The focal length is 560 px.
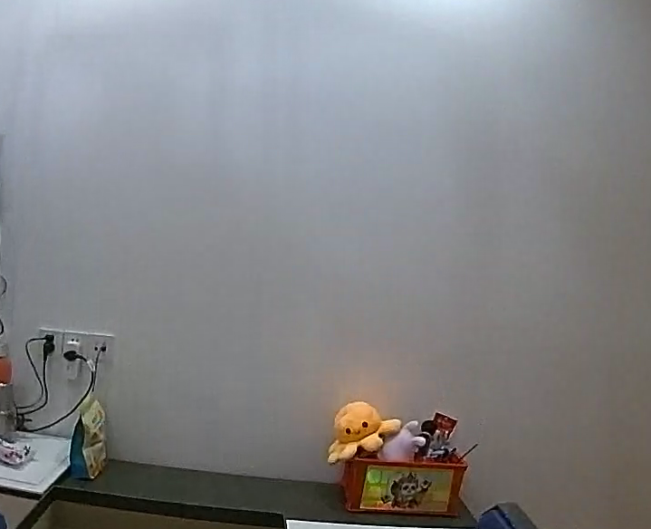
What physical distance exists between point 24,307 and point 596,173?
1.884 metres

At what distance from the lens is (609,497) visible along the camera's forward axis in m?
1.706

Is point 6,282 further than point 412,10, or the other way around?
point 412,10

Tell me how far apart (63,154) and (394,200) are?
3.274 feet

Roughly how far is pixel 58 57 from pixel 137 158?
1.499 feet

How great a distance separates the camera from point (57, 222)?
154.0cm

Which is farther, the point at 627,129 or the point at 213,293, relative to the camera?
the point at 627,129

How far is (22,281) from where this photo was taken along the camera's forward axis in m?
1.524

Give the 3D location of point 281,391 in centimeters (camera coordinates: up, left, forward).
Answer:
(-36.9, 12.7, 159.6)

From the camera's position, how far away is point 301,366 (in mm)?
1603

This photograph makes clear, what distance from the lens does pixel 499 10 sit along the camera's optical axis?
1700mm

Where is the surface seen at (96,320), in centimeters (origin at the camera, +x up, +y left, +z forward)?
(-15.5, 67.2, 154.6)

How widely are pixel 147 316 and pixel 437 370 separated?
34.51 inches

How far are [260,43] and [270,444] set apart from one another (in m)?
1.210

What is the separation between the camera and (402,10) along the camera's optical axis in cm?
166.4

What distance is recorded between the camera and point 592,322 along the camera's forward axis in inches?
66.91

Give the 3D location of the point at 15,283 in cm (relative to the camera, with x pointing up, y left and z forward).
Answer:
(-3.4, 93.7, 152.2)

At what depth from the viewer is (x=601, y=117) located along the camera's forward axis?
172.4 centimetres

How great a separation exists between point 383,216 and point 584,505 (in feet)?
4.010

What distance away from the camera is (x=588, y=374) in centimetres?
169.7

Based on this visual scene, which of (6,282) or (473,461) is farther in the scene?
(473,461)
